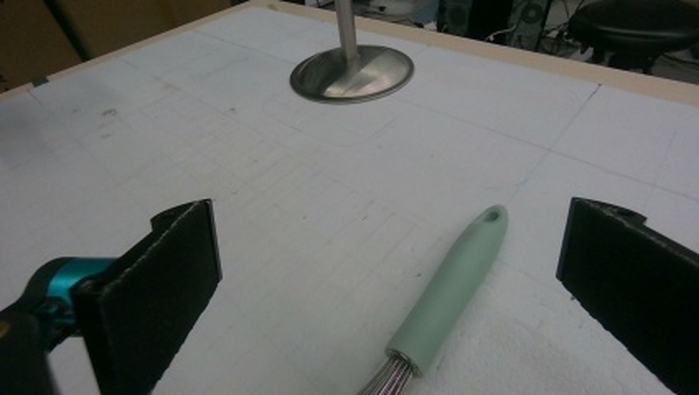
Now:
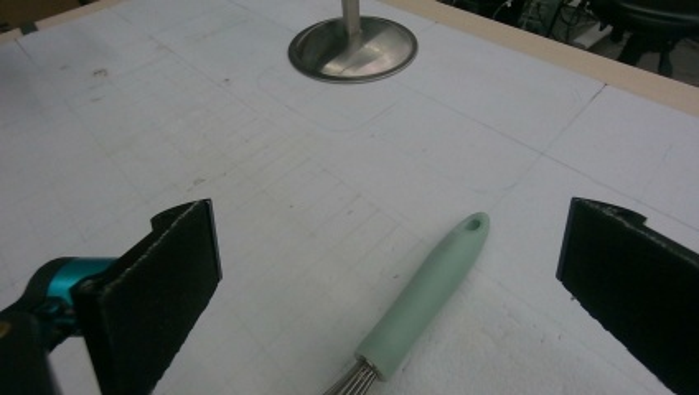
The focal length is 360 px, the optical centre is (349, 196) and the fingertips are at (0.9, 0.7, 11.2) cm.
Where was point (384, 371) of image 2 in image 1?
[419, 364]
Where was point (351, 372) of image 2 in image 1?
[385, 369]
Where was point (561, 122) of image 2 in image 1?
[562, 121]
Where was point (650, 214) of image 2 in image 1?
[666, 199]
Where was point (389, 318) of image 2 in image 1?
[418, 312]
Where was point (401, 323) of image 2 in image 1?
[431, 316]
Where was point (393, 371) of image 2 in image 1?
[427, 368]
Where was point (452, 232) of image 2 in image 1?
[472, 225]
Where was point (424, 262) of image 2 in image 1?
[447, 256]
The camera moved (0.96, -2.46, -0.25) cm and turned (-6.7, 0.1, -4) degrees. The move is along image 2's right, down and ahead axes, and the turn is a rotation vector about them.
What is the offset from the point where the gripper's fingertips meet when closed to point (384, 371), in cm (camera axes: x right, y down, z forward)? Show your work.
Same point in image 1: (419, 364)
Lens distortion: small
With the camera's turn undone = (419, 364) rotated by (6.7, -0.1, 4) degrees = (405, 319)
Disparity in y = 319 − 371 = -52 px
Pixels from centre = 319 − 196 = 123 px
Depth = (focal length × move down − pixels from centre × move ahead) ÷ disparity = (360 × (-2.46) − 123 × (-0.25)) ÷ (-52) = (-885.6 − (-30.75)) ÷ (-52) = -854.85 ÷ (-52) = 16.4 cm
Right of the camera = (x − centre x) × depth ÷ focal length = (384 − 349) × 16.4 ÷ 360 = 1.6 cm
Down from the camera = (y − centre y) × depth ÷ focal length = (371 − 196) × 16.4 ÷ 360 = 8.0 cm
Offset = (right, down, depth) − fingertips = (1.6, 8.0, 16.4) − (0.9, 0.7, 11.2) = (0.7, 7.3, 5.2) cm
Between the fingers? no
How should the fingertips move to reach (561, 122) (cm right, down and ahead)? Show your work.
Same point in image 1: (562, 121)
Lens distortion: small
With the camera's turn undone = (562, 121) rotated by (6.7, -0.1, 4) degrees = (574, 92)
Disparity in y = 92 − 122 = -30 px
Pixels from centre = 92 − 196 = -104 px
Depth = (focal length × move down − pixels from centre × move ahead) ÷ disparity = (360 × (-2.46) − (-104) × (-0.25)) ÷ (-30) = (-885.6 − 26) ÷ (-30) = -911.6 ÷ (-30) = 30.4 cm
Right of the camera ≈ 18.1 cm
Down from the camera ≈ -6.4 cm
Offset = (right, down, depth) − fingertips = (18.1, -6.4, 30.4) − (0.9, 0.7, 11.2) = (17.2, -7.1, 19.2) cm
Between the fingers? no
